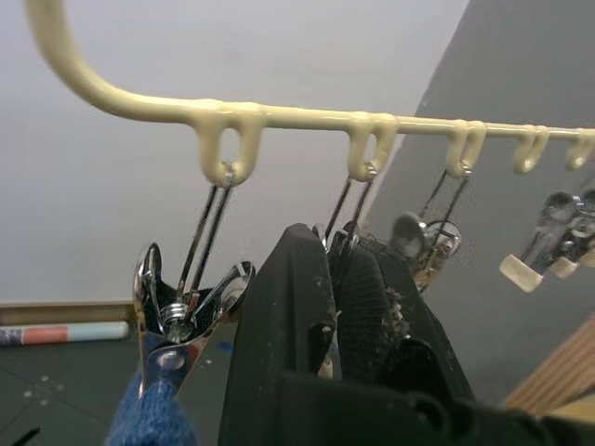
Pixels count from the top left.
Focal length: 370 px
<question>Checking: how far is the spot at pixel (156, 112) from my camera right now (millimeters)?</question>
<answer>97 mm</answer>
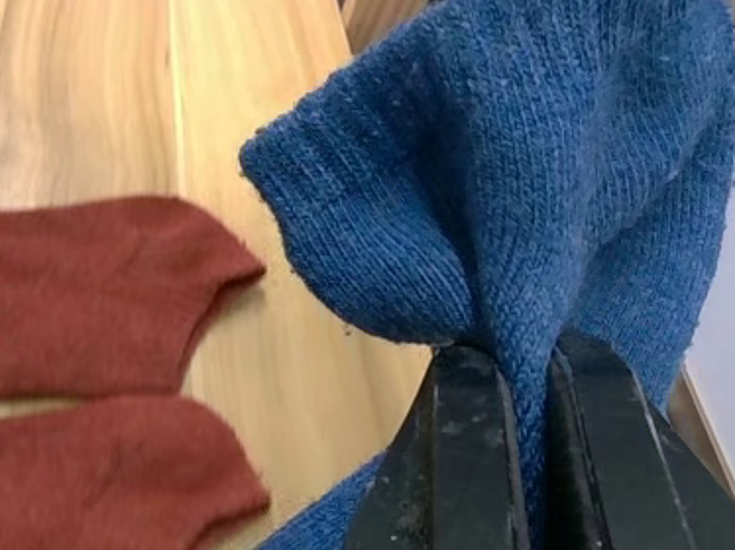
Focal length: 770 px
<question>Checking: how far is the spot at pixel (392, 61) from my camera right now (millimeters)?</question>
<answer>95 mm</answer>
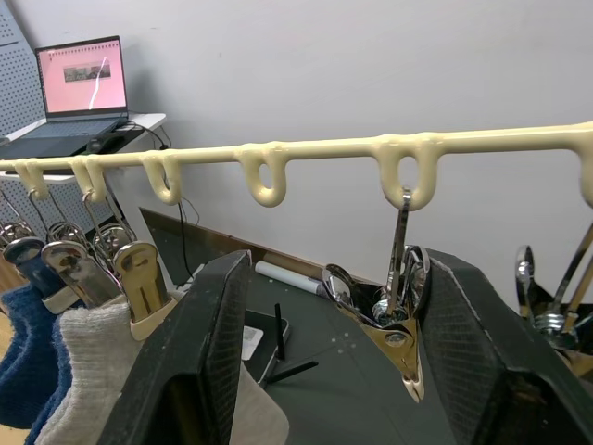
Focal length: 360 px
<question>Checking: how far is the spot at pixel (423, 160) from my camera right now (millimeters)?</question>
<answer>96 mm</answer>
